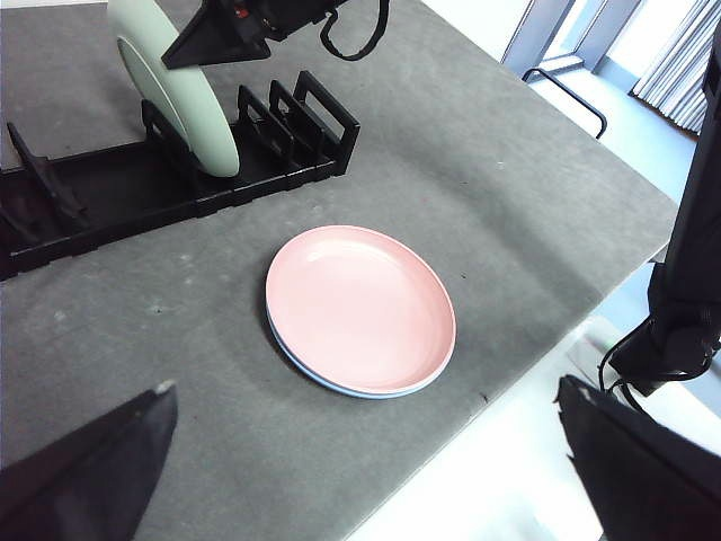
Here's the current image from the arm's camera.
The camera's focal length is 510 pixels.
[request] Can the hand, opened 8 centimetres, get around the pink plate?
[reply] no
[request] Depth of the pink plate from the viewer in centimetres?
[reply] 54.3 centimetres
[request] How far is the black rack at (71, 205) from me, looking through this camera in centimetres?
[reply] 50.0 centimetres
